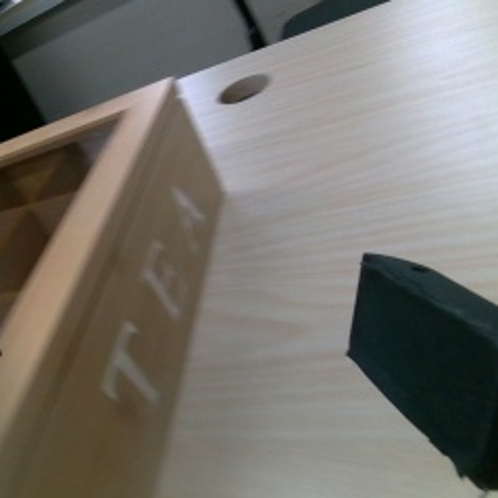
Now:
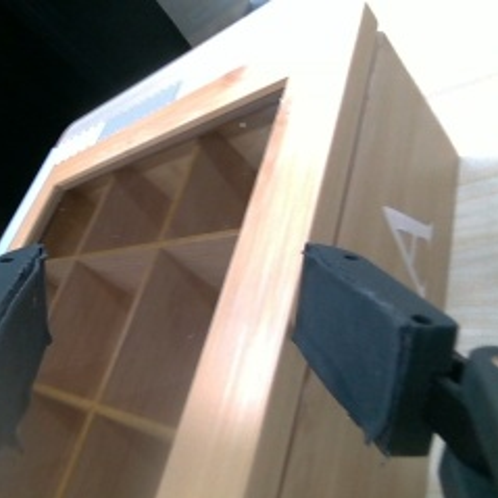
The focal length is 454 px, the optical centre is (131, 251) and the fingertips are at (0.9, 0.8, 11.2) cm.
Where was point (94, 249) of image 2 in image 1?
out of view
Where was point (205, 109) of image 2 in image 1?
[70, 127]
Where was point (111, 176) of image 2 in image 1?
out of view
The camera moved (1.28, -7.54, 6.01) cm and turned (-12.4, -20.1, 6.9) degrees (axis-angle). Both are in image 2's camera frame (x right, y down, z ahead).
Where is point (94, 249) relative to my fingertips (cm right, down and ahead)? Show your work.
Match in image 1: out of view, so can't triangulate
Depth ≈ 24.9 cm
Right of the camera = (x - centre x) * depth / focal length = (94 - 131) * 24.9 / 454 = -2.0 cm
Down from the camera = (y - centre y) * depth / focal length = (249 - 251) * 24.9 / 454 = -0.1 cm
Offset = (right, down, depth) - fingertips = (-2.0, -0.1, 24.9) - (0.9, 0.8, 11.2) = (-2.9, -0.9, 13.7) cm
Between the fingers? no
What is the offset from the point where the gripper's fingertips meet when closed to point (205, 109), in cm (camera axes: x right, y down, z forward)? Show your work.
Match in image 1: (70, 127)
Lens distortion: small
With the camera's turn undone = (70, 127) rotated by (12.4, 20.1, -6.9) degrees = (211, 10)
Parallax in y = 10 - 109 = -99 px
Pixels from centre = 10 - 251 = -241 px
Depth = (focal length * move down - pixels from centre * move ahead) / parallax = (454 * (-7.54) - (-241) * 6.01) / (-99) = (-3423.16 - (-1448.41)) / (-99) = -1974.75 / (-99) = 19.9 cm
Right of the camera = (x - centre x) * depth / focal length = (205 - 131) * 19.9 / 454 = 3.2 cm
Down from the camera = (y - centre y) * depth / focal length = (109 - 251) * 19.9 / 454 = -6.2 cm
Offset = (right, down, depth) - fingertips = (3.2, -6.2, 19.9) - (0.9, 0.8, 11.2) = (2.3, -7.0, 8.7) cm
Between the fingers? no
